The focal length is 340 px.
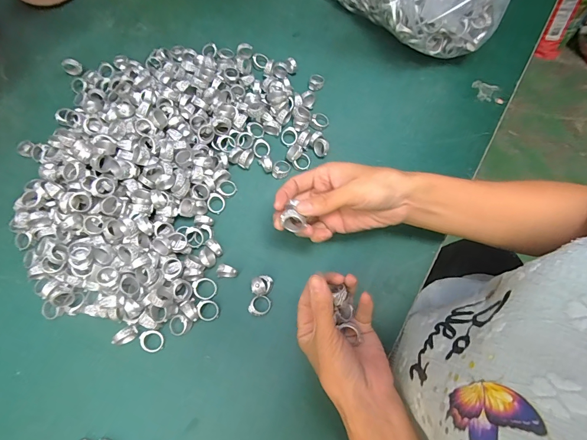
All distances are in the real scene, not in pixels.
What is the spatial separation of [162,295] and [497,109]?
47.4 centimetres

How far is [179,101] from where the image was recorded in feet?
1.370

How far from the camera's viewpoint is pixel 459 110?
0.459 m

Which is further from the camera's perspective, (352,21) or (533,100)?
(533,100)

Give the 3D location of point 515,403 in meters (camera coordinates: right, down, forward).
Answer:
(0.121, 0.100, 0.187)

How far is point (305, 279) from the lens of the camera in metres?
0.375

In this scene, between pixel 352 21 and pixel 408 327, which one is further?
pixel 352 21

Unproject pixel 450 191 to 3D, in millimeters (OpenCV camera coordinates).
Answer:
(147, -26, 323)

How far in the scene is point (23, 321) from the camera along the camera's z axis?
358mm

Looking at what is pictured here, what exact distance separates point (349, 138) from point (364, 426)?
1.039 ft

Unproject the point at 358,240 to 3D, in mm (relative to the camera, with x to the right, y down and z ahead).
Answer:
(74, 24, 395)

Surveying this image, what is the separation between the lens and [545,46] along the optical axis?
148.9 cm

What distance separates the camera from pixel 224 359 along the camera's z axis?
1.132 feet

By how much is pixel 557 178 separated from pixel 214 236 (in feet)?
4.899

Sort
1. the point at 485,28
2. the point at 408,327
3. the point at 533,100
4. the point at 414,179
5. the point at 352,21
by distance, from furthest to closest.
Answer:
the point at 533,100 → the point at 352,21 → the point at 485,28 → the point at 408,327 → the point at 414,179

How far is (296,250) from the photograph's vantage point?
390mm

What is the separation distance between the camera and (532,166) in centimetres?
133.9

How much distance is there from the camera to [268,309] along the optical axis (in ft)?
1.190

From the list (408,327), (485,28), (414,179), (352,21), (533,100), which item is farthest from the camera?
(533,100)

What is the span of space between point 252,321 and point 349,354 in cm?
11.8

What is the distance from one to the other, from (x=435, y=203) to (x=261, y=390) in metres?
0.247

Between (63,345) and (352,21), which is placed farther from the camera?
(352,21)

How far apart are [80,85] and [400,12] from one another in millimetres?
433
